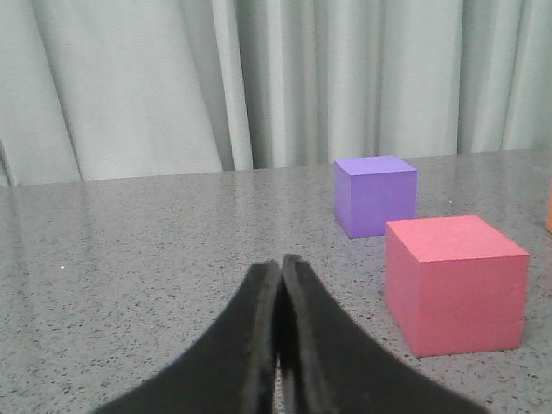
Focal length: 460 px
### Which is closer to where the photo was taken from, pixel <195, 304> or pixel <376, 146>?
pixel <195, 304>

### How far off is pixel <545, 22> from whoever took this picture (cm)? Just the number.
63.2

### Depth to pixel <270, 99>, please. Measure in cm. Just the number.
64.6

